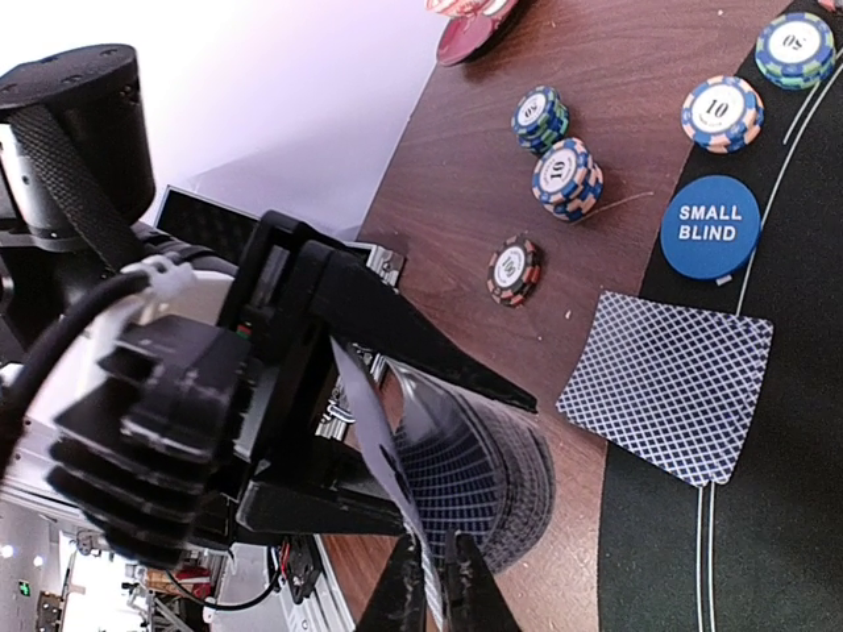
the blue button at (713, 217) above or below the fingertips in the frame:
Above.
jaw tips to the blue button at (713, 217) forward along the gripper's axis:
100 millimetres.
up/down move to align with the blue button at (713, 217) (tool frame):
60 millimetres up.
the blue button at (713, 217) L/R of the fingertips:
Right.
